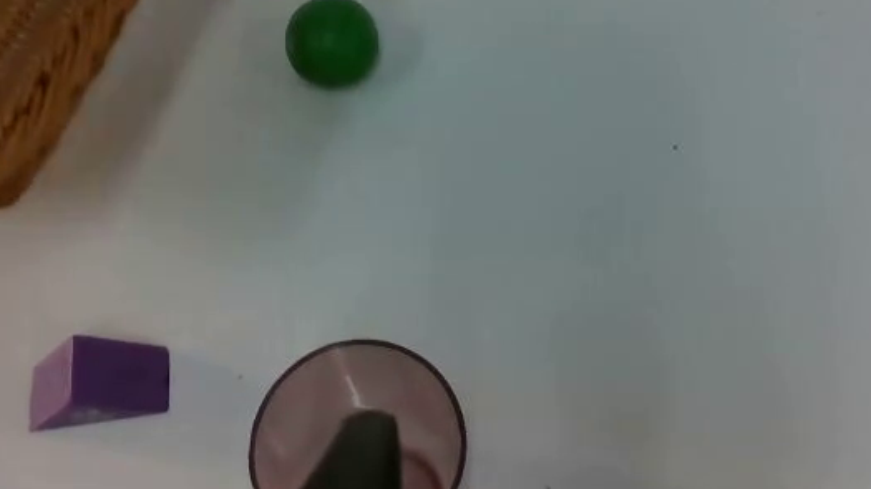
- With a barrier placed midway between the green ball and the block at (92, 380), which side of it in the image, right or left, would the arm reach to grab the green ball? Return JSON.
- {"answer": "right"}
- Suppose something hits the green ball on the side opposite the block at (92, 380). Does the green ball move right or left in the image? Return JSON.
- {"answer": "left"}
